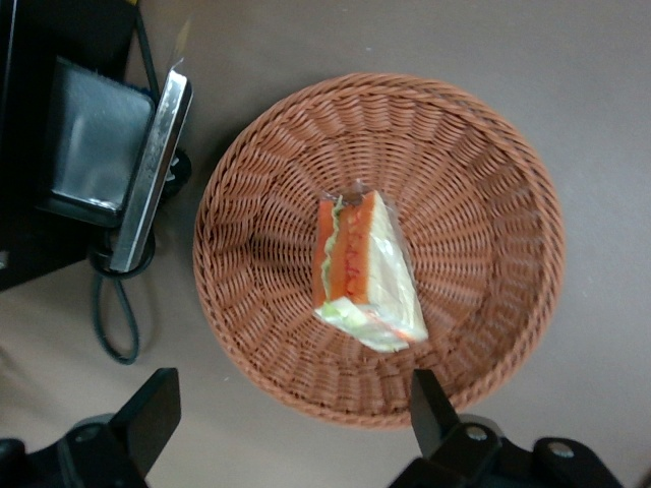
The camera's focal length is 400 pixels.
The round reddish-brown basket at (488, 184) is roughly 28.7 centimeters across.
